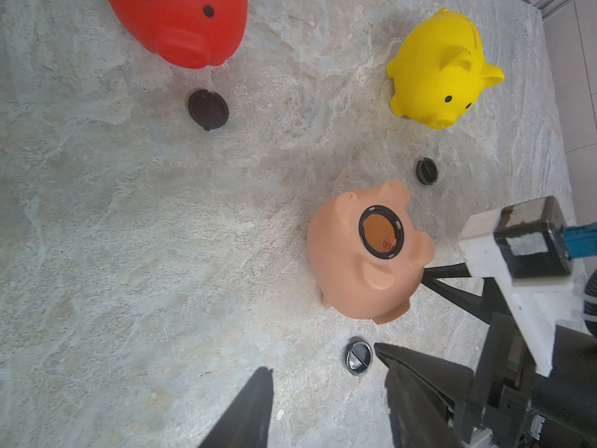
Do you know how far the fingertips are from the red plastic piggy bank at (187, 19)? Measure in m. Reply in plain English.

Straight-line range from the fingertips to the red plastic piggy bank at (187, 19): 0.23 m.

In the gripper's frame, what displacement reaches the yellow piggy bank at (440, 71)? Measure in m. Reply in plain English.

Using the gripper's own axes, the move from the fingertips to the yellow piggy bank at (440, 71) is 0.12 m to the right, 0.10 m up and 0.26 m forward.

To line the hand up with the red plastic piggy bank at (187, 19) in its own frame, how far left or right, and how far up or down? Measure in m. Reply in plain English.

In the tool frame, pointing the fingers straight at the red plastic piggy bank at (187, 19) calls for a shift of 0.10 m to the left and 0.13 m up.

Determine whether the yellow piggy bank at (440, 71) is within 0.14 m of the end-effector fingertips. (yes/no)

no

